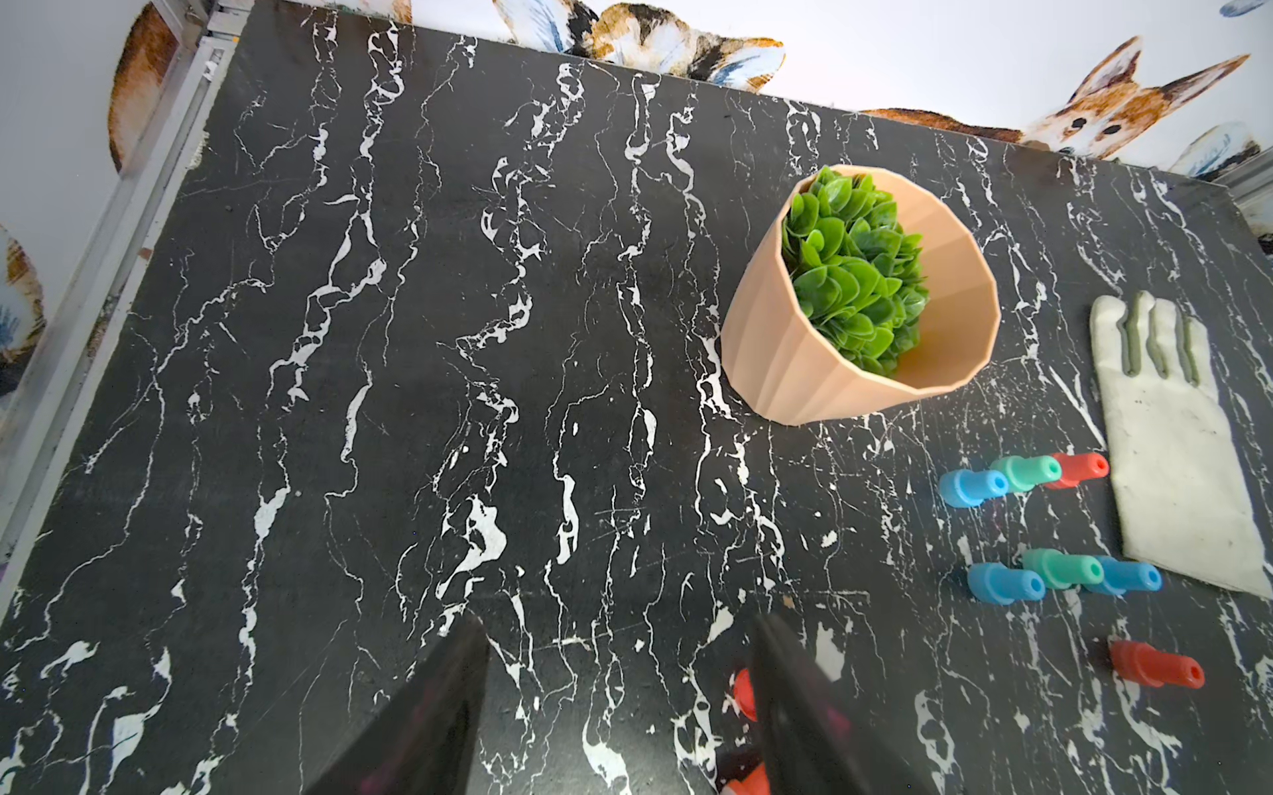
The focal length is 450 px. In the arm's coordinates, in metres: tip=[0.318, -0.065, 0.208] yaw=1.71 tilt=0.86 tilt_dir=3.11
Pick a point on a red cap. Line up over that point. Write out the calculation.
Red cap: at (1147, 666)
Spot straight below the gripper: (560, 598)
Gap right in the picture ≈ 0.402 m
Gap up in the picture ≈ -0.044 m
Picture right, in the arm's axes = (cos(yaw), sin(yaw)) = (cos(1.71), sin(1.71)) = (-0.139, 0.990)
Picture up, in the arm's axes = (-sin(yaw), cos(yaw)) = (-0.990, -0.139)
Move = gap right · picture right + gap up · picture up = 0.402 · (-0.139, 0.990) + (-0.044) · (-0.990, -0.139) = (-0.012, 0.404) m
Goal = tip + move = (0.318, -0.065) + (-0.012, 0.404) = (0.306, 0.339) m
Length of the move = √((-0.012)² + 0.404²) = 0.404 m
Lined up already (within 0.02 m)? 0.404 ≥ 0.02, so no
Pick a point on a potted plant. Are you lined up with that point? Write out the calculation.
Potted plant: at (842, 368)
Spot straight below the gripper: (560, 598)
Gap right in the picture ≈ 0.124 m
Gap up in the picture ≈ 0.101 m
Picture right, in the arm's axes = (cos(yaw), sin(yaw)) = (cos(1.71), sin(1.71)) = (-0.139, 0.990)
Picture up, in the arm's axes = (-sin(yaw), cos(yaw)) = (-0.990, -0.139)
Move = gap right · picture right + gap up · picture up = 0.124 · (-0.139, 0.990) + 0.101 · (-0.990, -0.139) = (-0.117, 0.109) m
Goal = tip + move = (0.318, -0.065) + (-0.117, 0.109) = (0.201, 0.044) m
Length of the move = √((-0.117)² + 0.109²) = 0.160 m
Lined up (within 0.02 m)? 0.160 ≥ 0.02, so no
